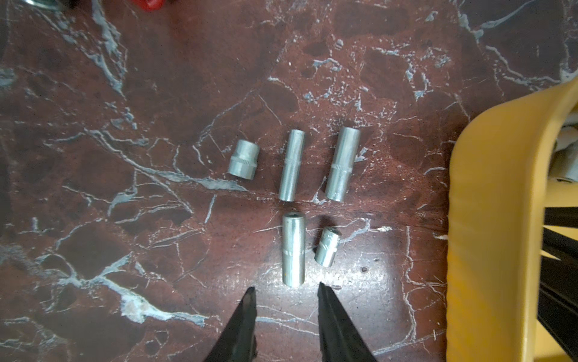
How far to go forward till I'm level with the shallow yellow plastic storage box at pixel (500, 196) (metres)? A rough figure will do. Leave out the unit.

0.03

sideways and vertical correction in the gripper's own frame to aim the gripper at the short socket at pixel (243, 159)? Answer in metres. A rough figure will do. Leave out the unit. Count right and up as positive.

[-0.03, 0.04]

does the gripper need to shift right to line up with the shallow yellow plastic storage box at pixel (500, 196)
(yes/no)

yes

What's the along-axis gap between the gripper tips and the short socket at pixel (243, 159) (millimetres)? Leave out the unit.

62

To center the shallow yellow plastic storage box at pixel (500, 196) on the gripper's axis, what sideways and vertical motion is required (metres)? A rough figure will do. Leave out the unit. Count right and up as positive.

[0.11, 0.03]

